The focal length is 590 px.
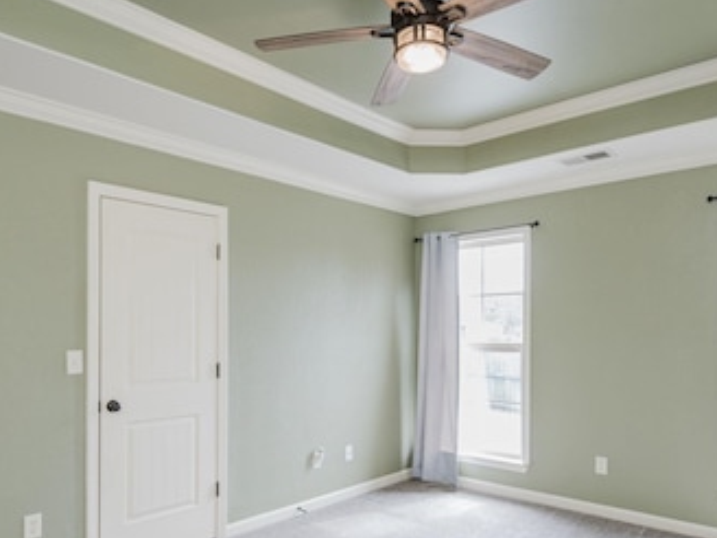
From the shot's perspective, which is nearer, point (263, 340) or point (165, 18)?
point (165, 18)

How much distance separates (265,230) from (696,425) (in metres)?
3.19

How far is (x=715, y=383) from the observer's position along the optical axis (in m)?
3.69

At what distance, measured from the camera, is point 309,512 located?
14.0ft

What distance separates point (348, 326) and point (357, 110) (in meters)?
1.70

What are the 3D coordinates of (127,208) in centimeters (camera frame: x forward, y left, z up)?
(353, 132, 33)

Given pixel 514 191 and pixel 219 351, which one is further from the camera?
pixel 514 191

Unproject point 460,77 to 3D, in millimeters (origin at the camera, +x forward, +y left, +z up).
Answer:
(3547, -597, 1090)

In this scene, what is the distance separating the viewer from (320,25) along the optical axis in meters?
2.96

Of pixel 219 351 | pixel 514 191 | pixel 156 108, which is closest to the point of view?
pixel 156 108

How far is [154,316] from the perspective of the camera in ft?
11.8

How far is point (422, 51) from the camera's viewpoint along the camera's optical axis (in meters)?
2.34

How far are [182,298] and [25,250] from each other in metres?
0.92

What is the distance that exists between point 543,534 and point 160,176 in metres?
3.34

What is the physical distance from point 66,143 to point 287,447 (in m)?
2.42

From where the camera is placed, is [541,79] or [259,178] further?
[259,178]

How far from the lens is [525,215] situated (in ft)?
15.7

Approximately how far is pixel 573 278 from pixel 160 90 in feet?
10.1

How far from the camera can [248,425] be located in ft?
13.3

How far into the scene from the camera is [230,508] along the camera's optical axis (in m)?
3.86

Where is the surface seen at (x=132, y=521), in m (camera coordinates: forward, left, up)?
(3.37, 1.30, -1.47)

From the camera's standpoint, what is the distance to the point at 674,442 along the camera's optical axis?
383 cm

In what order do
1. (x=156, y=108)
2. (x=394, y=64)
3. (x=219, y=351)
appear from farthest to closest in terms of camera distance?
(x=219, y=351) → (x=156, y=108) → (x=394, y=64)
